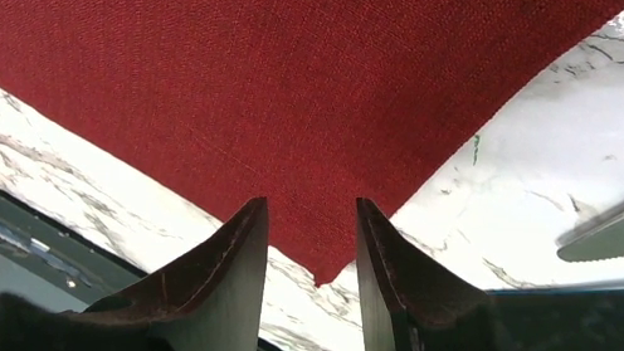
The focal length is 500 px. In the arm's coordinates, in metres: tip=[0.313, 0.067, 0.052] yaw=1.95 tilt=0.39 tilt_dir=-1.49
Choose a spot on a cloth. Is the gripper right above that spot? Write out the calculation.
Cloth: at (289, 22)
Going straight down, the gripper lands at: (351, 133)
Gap right in the picture ≈ -0.020 m
Gap up in the picture ≈ 0.041 m
Picture right, in the arm's axes = (cos(yaw), sin(yaw)) = (cos(1.95), sin(1.95)) = (-0.370, 0.929)
Picture up, in the arm's axes = (-sin(yaw), cos(yaw)) = (-0.929, -0.370)
Move = gap right × picture right + gap up × picture up = -0.020 × (-0.370, 0.929) + 0.041 × (-0.929, -0.370) = (-0.031, -0.034) m
Target = tip + move = (0.313, 0.067) + (-0.031, -0.034) = (0.282, 0.033) m
Length of the move = √((-0.031)² + (-0.034)²) = 0.046 m
Lined up (within 0.02 m)? 0.046 ≥ 0.02, so no
